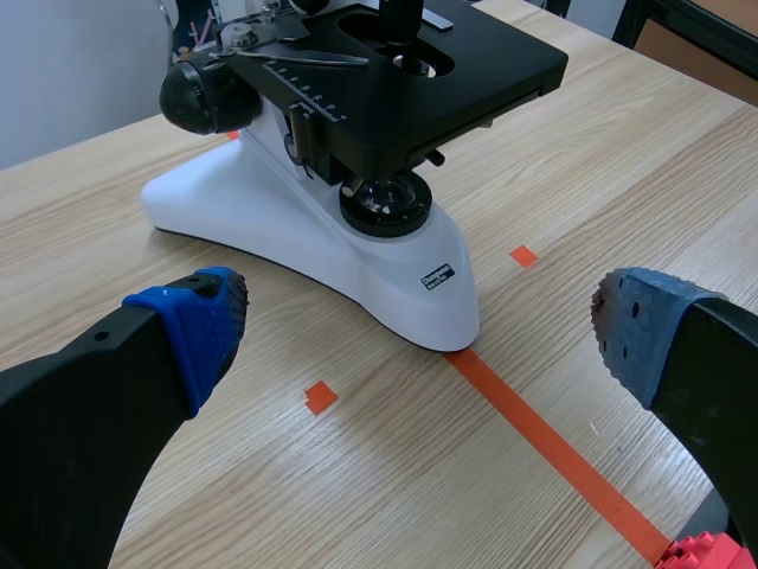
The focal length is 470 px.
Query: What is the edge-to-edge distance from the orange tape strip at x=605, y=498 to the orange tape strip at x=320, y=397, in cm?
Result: 8.4 cm.
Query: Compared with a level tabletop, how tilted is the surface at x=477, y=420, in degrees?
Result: 0 degrees.
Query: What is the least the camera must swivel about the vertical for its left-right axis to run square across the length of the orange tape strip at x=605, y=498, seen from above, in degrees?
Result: 41 degrees.
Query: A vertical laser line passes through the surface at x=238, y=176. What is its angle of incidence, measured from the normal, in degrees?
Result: 20 degrees.
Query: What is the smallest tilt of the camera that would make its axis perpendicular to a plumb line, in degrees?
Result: 52 degrees.
